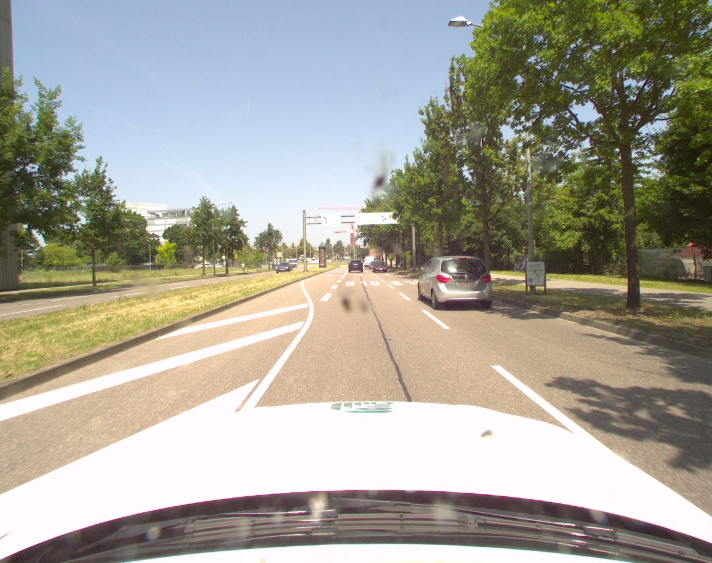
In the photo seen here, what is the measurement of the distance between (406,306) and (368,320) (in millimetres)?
3033

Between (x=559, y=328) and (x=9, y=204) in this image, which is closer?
(x=559, y=328)

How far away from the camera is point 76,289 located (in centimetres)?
3060

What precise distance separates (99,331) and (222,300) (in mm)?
5237

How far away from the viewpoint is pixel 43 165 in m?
20.3

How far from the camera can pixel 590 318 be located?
8.43 m

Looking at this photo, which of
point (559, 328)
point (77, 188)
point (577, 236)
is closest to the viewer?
point (559, 328)

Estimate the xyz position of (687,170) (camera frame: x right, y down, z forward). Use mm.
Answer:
(14962, -4956, 17014)

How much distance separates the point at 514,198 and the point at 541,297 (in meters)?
7.26

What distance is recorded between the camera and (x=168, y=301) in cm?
1354

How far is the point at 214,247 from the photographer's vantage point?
173 feet

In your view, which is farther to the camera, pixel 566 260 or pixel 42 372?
pixel 566 260

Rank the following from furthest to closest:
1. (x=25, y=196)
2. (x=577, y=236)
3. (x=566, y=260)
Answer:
(x=566, y=260)
(x=577, y=236)
(x=25, y=196)

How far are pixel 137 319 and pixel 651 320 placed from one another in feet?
37.1

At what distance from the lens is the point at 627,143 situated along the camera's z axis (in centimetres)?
875

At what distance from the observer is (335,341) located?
23.7 ft

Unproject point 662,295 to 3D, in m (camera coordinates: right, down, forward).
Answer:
(9.48, 0.41, 11.92)

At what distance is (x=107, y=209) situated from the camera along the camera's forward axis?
2922cm

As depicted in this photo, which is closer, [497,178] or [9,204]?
[497,178]

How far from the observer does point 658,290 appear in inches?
519

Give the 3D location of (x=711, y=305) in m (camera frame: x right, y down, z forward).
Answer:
(8.84, 0.57, 9.62)

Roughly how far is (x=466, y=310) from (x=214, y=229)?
50.6 metres

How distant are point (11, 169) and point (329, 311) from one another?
21444mm
